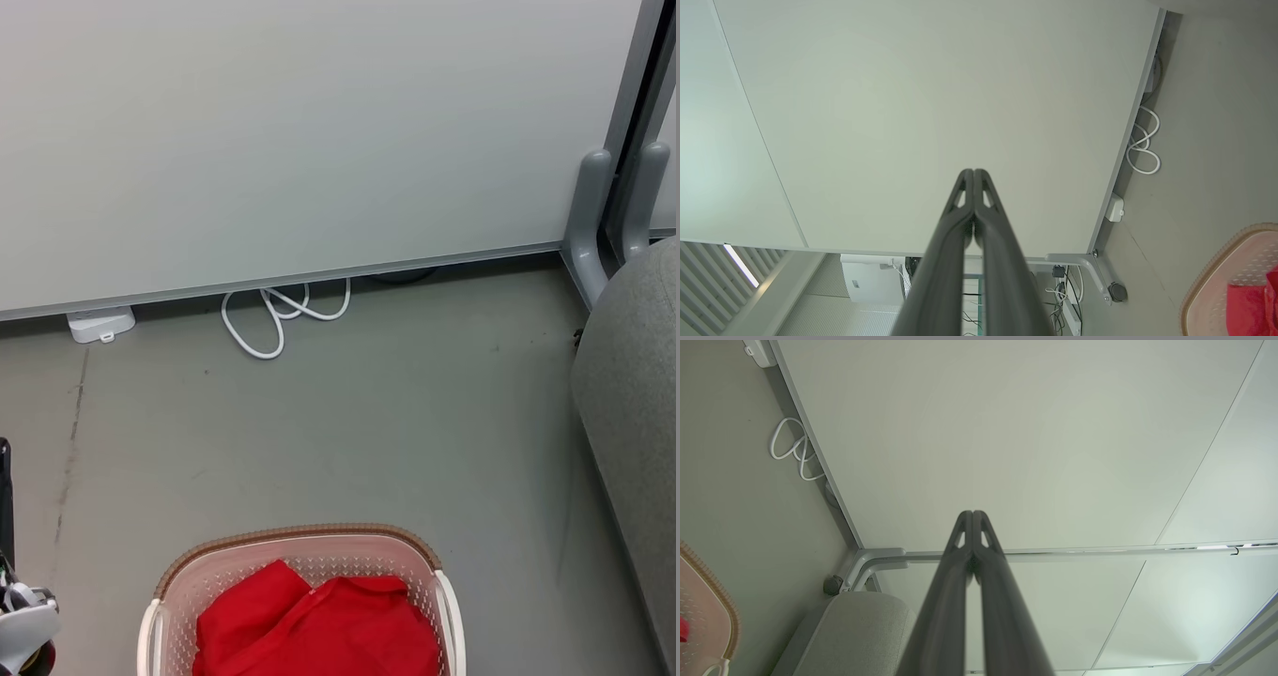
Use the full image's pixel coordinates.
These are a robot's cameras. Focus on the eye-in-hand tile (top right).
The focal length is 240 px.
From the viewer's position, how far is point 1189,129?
0.589 meters

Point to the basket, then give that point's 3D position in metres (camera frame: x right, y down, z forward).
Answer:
(1217, 278), at (0.386, 0.179, 0.372)

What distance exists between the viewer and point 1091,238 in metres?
0.955

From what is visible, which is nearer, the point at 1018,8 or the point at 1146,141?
the point at 1018,8

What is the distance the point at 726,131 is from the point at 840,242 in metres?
0.557

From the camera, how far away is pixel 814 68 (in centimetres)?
64.4

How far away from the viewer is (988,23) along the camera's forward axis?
0.595 meters

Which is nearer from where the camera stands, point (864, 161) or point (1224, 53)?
point (1224, 53)

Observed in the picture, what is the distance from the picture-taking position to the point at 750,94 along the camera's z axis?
67.6 centimetres

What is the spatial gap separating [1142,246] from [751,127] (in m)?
1.312

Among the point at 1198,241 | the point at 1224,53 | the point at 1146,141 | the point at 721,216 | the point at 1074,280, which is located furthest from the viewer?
the point at 1074,280

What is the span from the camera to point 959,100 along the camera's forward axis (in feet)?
2.272

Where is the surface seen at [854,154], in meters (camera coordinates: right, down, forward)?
(-0.411, -0.046, 0.781)

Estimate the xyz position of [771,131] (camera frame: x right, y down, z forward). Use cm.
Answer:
(-66.4, -11.7, 73.8)

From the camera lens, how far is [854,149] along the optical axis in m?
0.773

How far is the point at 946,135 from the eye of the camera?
0.746 meters

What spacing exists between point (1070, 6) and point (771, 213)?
1.239 meters

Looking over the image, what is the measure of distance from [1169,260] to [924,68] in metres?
0.858
